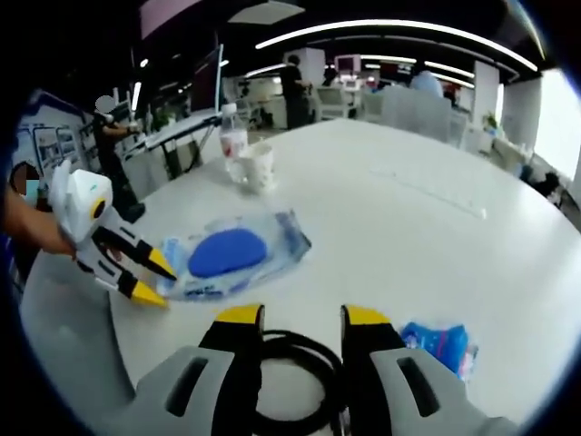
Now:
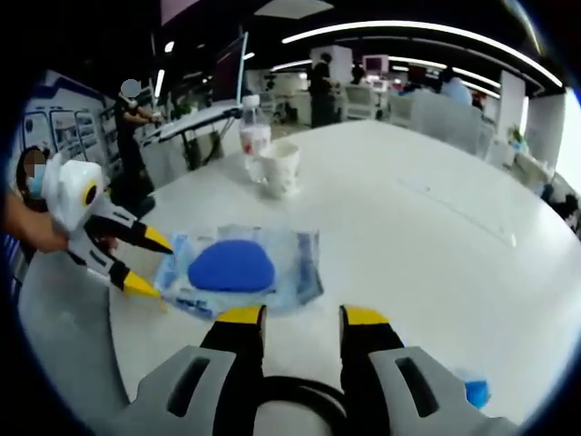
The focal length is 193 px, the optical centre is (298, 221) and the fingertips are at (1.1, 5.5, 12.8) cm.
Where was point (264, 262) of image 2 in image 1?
[255, 241]
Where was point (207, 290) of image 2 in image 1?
[210, 276]
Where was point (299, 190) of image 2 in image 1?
[276, 185]
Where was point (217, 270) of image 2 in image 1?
[214, 256]
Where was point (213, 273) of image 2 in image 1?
[212, 260]
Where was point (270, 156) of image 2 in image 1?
[248, 156]
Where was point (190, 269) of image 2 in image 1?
[189, 262]
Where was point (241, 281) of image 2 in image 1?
[237, 259]
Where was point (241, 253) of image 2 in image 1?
[233, 239]
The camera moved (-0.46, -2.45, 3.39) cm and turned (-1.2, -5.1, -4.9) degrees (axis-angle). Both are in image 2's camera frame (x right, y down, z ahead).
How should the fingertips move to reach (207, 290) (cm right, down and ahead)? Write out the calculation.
Same point in image 1: (210, 276)
Lens distortion: too large to triangulate
Depth by eye: about 19.3 cm
Right of the camera: about -10.5 cm
Down from the camera: about 7.9 cm
From the fingertips = (right, down, depth) - fingertips = (-10.5, 7.9, 19.3) - (1.1, 5.5, 12.8) = (-11.6, 2.4, 6.5) cm
Is that point where the fingertips would close? no
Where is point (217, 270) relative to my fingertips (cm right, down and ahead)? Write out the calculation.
Same point in image 1: (214, 256)
Lens distortion: small
Without the rotation = (214, 256) rotated by (1.2, 5.1, 4.9) degrees = (232, 244)
Parallax in y = 244 - 270 = -26 px
Pixels from centre = 244 - 221 = 23 px
Depth = (focal length * move down - pixels from centre * move ahead) / parallax = (193 * (-2.45) - 23 * 3.39) / (-26) = (-472.85 - 77.97) / (-26) = -550.82 / (-26) = 21.2 cm
Right of the camera: about -9.8 cm
Down from the camera: about 5.9 cm
From the fingertips = (right, down, depth) - fingertips = (-9.8, 5.9, 21.2) - (1.1, 5.5, 12.8) = (-10.9, 0.4, 8.4) cm
Is that point where the fingertips would close? no
